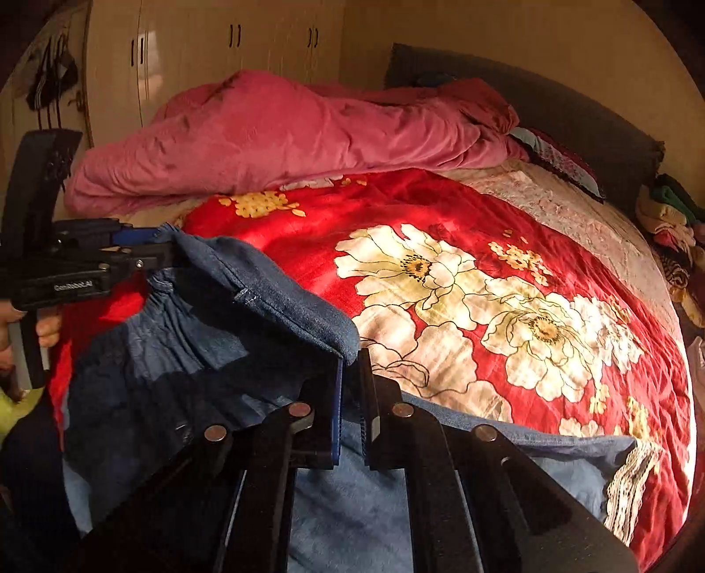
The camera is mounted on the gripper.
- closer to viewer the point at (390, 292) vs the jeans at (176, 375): jeans at (176, 375)
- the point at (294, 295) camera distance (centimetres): 13
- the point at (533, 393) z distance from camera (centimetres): 17
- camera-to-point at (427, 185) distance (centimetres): 48
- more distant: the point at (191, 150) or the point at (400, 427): point at (191, 150)
